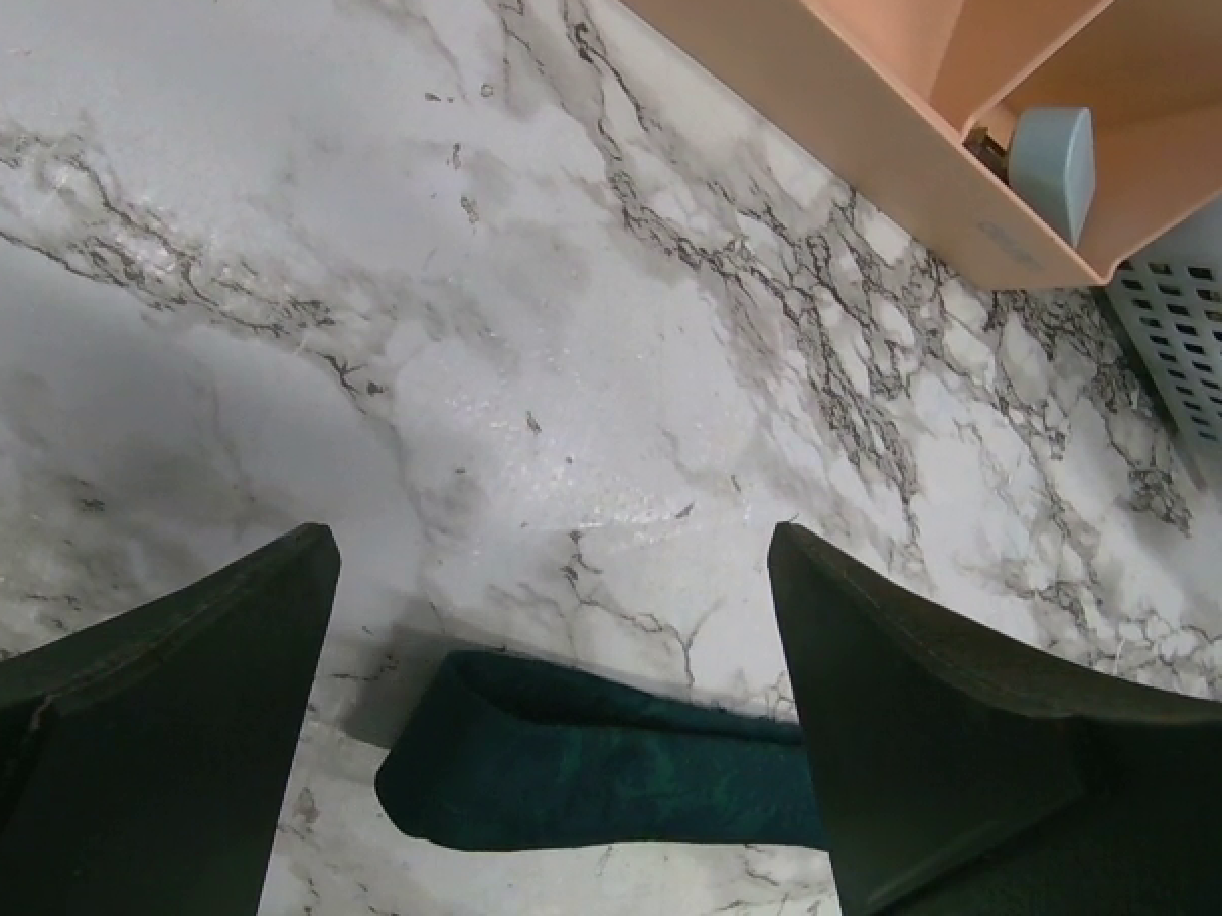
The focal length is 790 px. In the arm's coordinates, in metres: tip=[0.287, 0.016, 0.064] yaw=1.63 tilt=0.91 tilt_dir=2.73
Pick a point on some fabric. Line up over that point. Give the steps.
Fabric: pixel (522, 753)
Spot straight below the gripper: (454, 503)
Error right in the image: about 0.003 m
Error up in the image: about -0.052 m
Image right, in the arm's axes = (cos(yaw), sin(yaw)) = (cos(1.63), sin(1.63)) = (-0.059, 0.998)
Image up, in the arm's axes = (-sin(yaw), cos(yaw)) = (-0.998, -0.059)
Move = error right * image right + error up * image up = 0.003 * (-0.059, 0.998) + (-0.052) * (-0.998, -0.059) = (0.052, 0.006) m
New position = tip + move = (0.287, 0.016) + (0.052, 0.006) = (0.339, 0.022) m
Distance to move = sqrt(0.052^2 + 0.006^2) = 0.052 m
Already lined up (within 0.02 m)? 0.052 >= 0.02, so no
